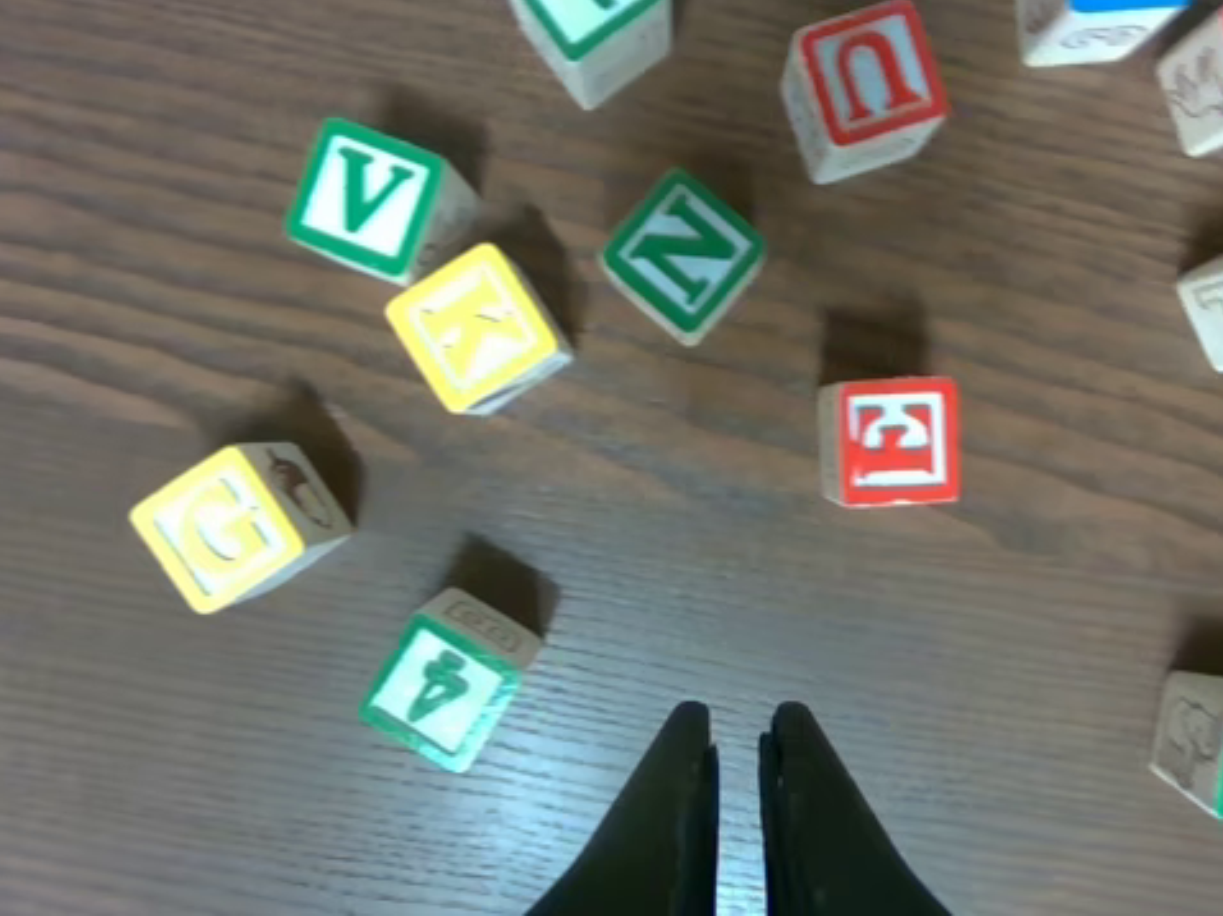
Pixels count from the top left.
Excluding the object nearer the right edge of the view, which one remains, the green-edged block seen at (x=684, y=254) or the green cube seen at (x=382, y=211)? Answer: the green cube
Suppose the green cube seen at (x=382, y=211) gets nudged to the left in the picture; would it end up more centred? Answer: no
